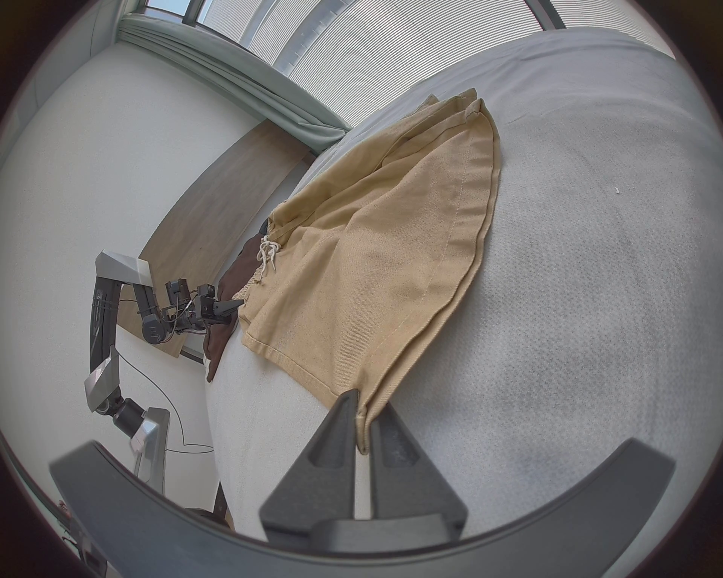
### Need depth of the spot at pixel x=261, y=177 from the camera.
around 0.984 m

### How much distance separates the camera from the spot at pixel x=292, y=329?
around 0.178 m

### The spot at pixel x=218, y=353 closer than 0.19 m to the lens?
no

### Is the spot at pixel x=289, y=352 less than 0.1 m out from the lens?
no

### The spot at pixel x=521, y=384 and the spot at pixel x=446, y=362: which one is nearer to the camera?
the spot at pixel x=521, y=384

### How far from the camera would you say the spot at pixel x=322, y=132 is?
around 0.987 m

